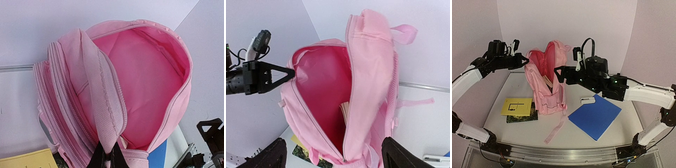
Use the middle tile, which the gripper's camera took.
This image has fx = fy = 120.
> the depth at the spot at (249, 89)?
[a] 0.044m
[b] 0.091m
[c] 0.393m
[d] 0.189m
d
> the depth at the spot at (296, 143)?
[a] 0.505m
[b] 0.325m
a
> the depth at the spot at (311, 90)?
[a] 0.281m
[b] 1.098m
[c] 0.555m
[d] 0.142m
a
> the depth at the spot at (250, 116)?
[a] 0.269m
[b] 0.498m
b
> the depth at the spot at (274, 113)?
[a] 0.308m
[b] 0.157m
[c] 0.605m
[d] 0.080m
c
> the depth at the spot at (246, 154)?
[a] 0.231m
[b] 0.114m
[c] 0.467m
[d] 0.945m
c
